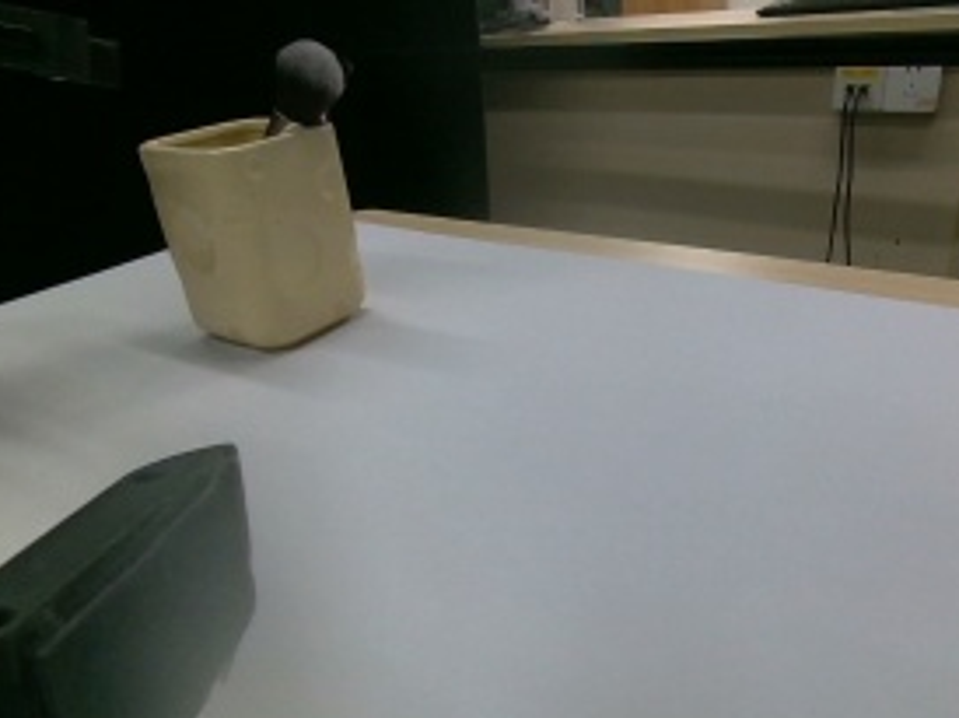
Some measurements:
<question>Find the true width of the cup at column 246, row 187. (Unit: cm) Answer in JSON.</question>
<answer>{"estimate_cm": 9.6}</answer>
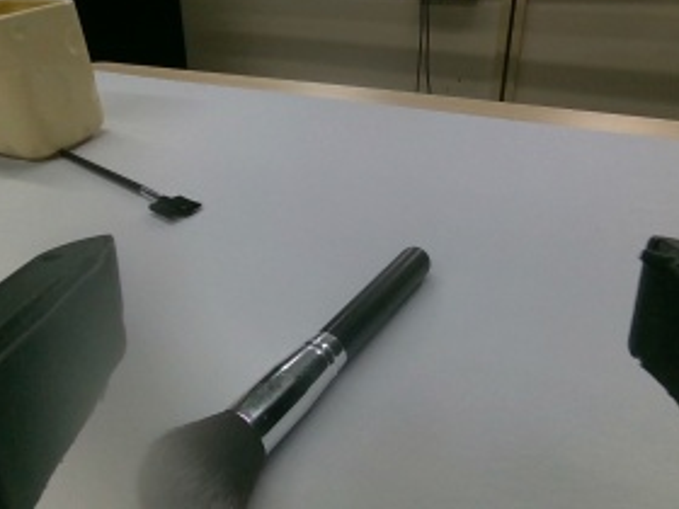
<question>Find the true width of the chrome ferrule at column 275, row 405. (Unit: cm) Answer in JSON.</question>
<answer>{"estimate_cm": 1.9}</answer>
